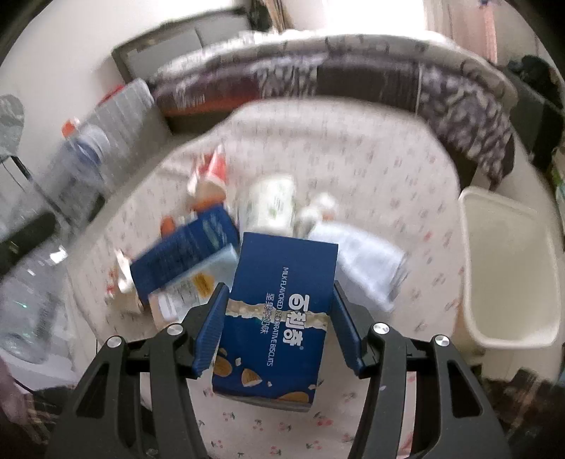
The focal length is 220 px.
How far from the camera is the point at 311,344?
9.5 cm

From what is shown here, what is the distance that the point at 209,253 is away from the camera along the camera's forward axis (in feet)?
0.736

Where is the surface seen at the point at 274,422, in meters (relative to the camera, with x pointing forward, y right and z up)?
(0.143, -0.003, -0.170)

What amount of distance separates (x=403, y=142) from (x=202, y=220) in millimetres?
337

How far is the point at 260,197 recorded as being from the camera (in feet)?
0.748

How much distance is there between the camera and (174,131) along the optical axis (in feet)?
4.128

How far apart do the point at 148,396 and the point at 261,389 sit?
0.208 metres

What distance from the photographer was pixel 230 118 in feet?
1.724

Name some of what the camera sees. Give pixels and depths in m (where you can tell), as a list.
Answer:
- blue box (279,310): 0.103 m
- paper cup (272,205): 0.219 m
- red-and-white wrapper (212,173): 0.320 m
- crumpled paper (367,261): 0.159 m
- cream bin (509,275)
- pale carton (190,286): 0.214 m

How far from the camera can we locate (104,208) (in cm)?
103.0

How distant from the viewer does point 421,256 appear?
20.0 cm

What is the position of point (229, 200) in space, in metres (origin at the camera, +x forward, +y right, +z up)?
(0.324, -0.074, 0.052)

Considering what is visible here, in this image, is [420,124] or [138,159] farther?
[138,159]

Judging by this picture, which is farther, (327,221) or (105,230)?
(105,230)

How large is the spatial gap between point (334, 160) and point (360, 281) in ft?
0.777

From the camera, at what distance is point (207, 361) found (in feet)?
0.235

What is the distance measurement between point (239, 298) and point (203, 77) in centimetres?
107.0

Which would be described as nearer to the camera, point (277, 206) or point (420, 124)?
point (277, 206)
